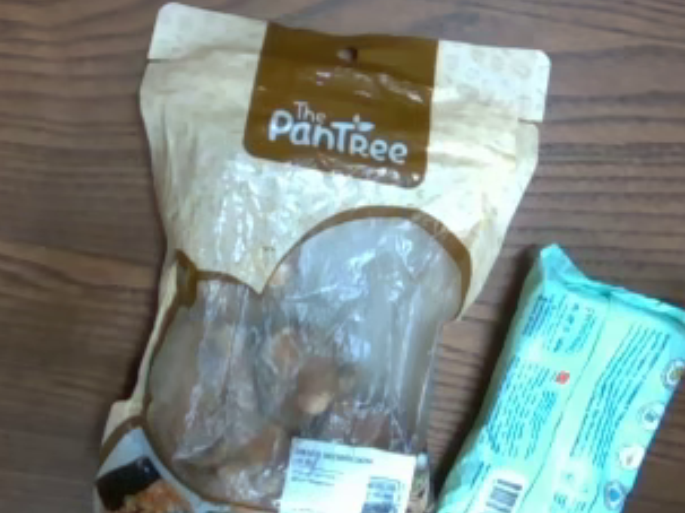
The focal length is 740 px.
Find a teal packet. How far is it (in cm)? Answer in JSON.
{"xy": [602, 342], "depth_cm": 29.2}
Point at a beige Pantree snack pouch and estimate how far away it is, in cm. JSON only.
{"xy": [344, 145], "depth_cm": 28.0}
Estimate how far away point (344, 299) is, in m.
0.285
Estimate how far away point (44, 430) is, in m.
0.319
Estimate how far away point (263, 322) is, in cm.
28.7
